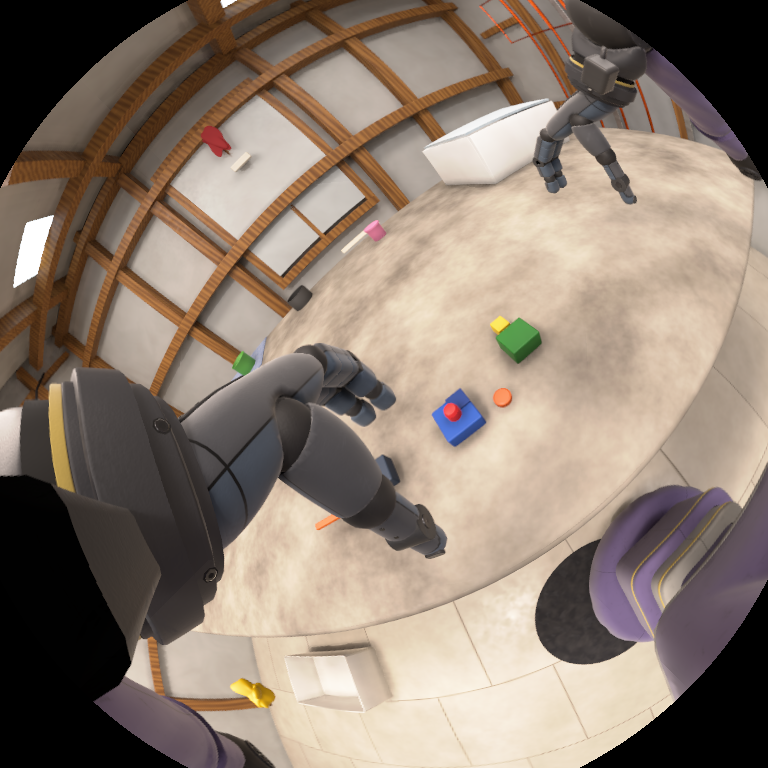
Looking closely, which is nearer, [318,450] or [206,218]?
[318,450]

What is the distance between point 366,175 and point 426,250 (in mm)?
1472

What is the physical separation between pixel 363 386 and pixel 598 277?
46.1 centimetres

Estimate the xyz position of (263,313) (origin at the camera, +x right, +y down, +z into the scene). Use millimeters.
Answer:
(-1034, -605, 2010)

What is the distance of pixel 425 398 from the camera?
44.5 centimetres

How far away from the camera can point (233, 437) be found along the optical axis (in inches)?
1.97

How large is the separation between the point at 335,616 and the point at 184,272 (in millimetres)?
2362

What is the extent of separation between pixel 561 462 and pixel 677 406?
181 mm

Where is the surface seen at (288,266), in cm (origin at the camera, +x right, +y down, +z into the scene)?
(-73.8, -90.8, 177.5)

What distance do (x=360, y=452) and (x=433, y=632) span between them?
1330 millimetres

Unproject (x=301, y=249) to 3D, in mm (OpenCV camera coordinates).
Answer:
(-628, -1023, 1726)

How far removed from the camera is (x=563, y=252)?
1.291 feet

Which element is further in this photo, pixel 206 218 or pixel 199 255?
pixel 199 255

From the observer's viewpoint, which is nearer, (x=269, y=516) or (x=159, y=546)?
(x=159, y=546)

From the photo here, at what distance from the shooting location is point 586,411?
0.260m

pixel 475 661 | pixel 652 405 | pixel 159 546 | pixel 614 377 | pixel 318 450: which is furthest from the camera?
pixel 475 661

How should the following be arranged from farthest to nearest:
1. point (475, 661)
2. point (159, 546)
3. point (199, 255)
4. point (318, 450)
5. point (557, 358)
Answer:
point (199, 255)
point (475, 661)
point (557, 358)
point (318, 450)
point (159, 546)

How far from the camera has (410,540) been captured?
0.307 ft

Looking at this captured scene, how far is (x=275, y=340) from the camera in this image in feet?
4.063

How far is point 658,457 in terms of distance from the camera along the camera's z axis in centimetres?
59.0

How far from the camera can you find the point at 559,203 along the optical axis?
46.3 cm

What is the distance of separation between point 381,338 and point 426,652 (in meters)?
1.364

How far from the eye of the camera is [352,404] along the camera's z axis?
0.168 meters
